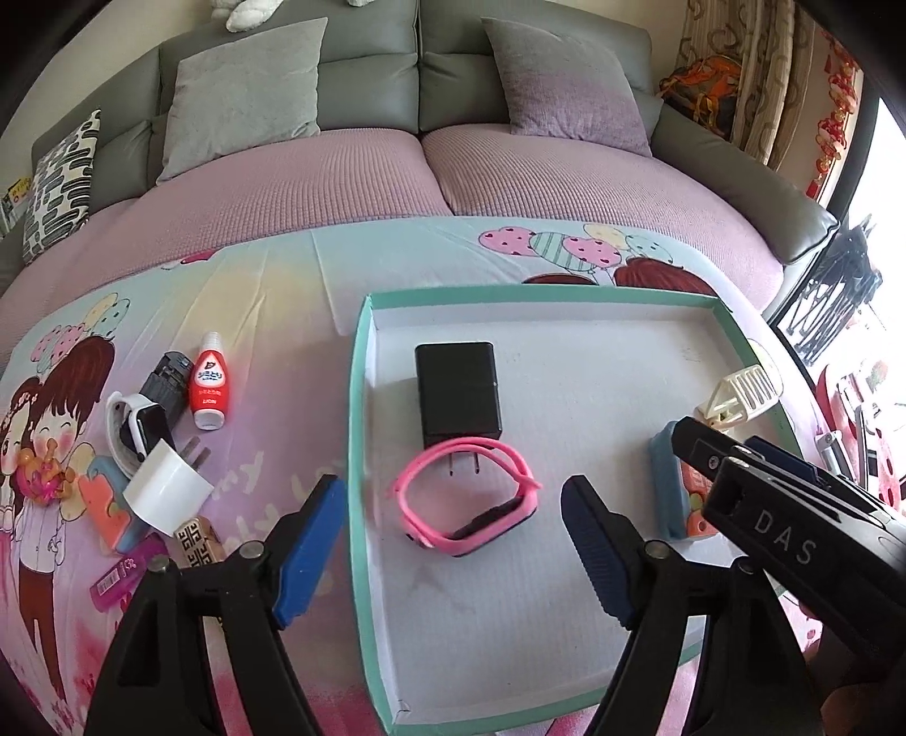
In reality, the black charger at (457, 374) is 4 cm wide.
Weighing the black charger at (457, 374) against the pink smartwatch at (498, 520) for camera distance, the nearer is the pink smartwatch.
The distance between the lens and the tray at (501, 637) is 13 cm.
